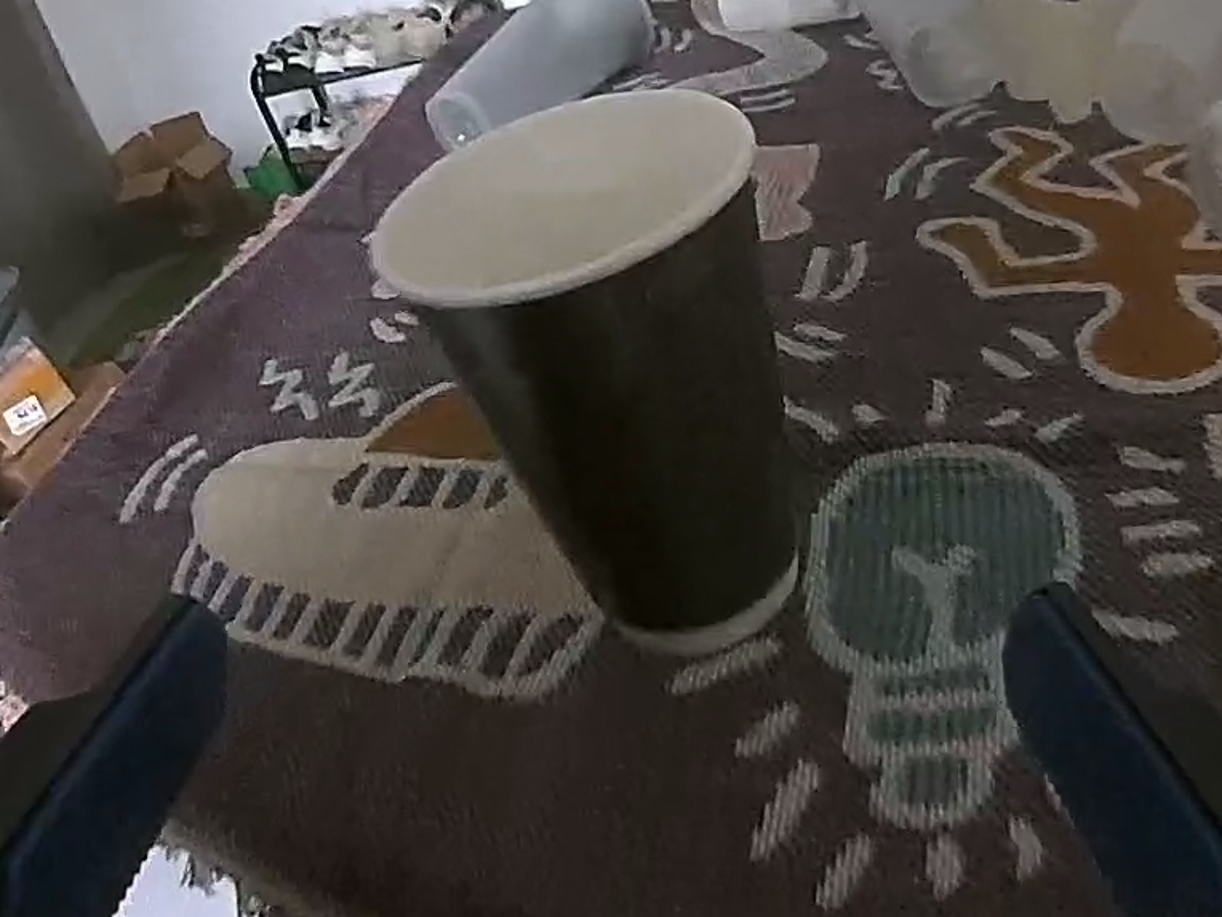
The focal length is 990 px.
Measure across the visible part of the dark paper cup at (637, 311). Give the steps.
Real size ~ 13.5 cm
Opposite edges: (513, 123), (797, 551)
Size in the image = sqrt((797 - 513)**2 + (551 - 123)**2) = 514 px
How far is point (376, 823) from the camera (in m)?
0.243
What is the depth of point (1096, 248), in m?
0.352
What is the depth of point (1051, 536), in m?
0.254
